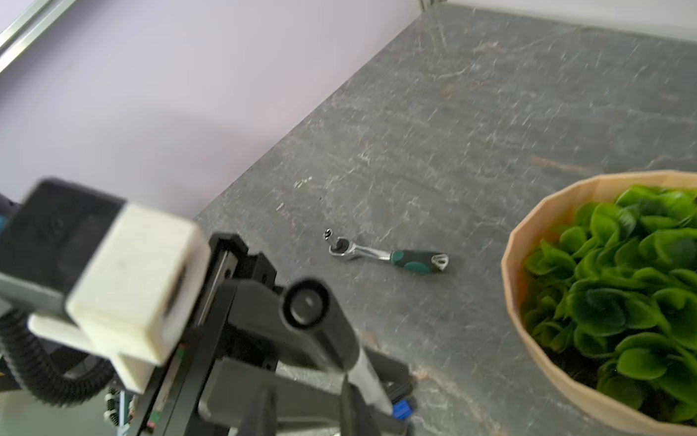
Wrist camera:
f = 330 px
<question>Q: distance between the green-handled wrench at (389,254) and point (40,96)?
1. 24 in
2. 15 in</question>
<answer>1</answer>
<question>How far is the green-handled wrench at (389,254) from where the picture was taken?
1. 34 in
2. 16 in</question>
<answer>2</answer>
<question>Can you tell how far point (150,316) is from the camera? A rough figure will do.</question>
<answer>3 in.</answer>
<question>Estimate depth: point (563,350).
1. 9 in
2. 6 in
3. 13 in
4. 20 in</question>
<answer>1</answer>
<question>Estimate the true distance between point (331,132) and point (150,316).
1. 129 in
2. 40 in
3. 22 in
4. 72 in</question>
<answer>3</answer>
